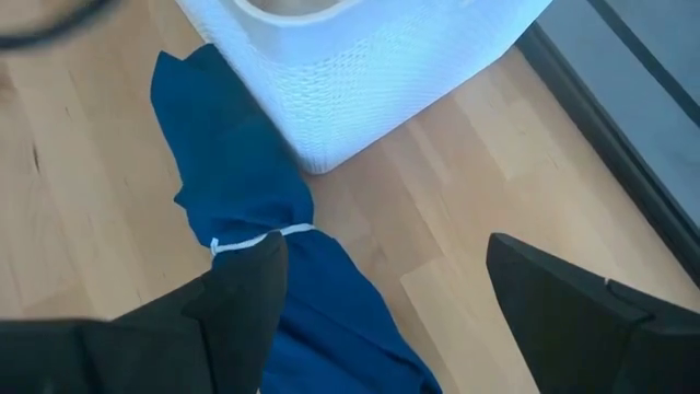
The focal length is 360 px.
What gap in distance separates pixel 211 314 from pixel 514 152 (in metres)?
0.351

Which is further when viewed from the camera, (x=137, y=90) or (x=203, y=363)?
(x=137, y=90)

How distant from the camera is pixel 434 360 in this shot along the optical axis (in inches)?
11.64

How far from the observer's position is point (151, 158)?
0.325 m

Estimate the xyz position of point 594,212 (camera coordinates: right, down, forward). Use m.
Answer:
(0.239, 0.018, 0.341)

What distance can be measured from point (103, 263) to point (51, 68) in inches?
7.99

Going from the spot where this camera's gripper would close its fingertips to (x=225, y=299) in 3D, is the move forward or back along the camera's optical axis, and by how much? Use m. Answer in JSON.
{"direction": "back", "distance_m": 0.041}

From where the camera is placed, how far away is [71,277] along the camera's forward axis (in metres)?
0.292

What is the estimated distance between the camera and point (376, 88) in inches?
8.48

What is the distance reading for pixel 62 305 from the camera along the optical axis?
0.286m

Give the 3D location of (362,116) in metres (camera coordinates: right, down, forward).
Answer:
(0.010, -0.055, 0.249)

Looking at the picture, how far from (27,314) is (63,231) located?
69 millimetres

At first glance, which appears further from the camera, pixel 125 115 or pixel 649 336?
pixel 125 115

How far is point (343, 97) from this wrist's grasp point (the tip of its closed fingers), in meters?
0.115

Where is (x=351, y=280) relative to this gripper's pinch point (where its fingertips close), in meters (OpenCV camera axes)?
(-0.008, 0.041, 0.137)

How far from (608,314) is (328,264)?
18.9cm

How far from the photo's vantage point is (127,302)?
11.43 inches

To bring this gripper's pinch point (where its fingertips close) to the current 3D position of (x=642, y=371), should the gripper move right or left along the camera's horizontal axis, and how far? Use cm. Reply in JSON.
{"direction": "right", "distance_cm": 3.8}

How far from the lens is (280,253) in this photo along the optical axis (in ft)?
0.335

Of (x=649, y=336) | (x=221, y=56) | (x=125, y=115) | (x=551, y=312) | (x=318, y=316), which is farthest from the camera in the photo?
(x=125, y=115)

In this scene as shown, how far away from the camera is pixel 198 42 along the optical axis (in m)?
0.361

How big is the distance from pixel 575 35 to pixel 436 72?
220 millimetres

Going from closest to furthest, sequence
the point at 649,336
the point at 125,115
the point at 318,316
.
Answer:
the point at 649,336, the point at 318,316, the point at 125,115

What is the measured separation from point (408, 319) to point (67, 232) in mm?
302

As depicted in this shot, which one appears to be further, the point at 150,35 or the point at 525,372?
the point at 150,35

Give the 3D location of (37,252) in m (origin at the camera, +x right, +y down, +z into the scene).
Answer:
(-0.262, 0.049, 0.295)

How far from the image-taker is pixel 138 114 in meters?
0.335
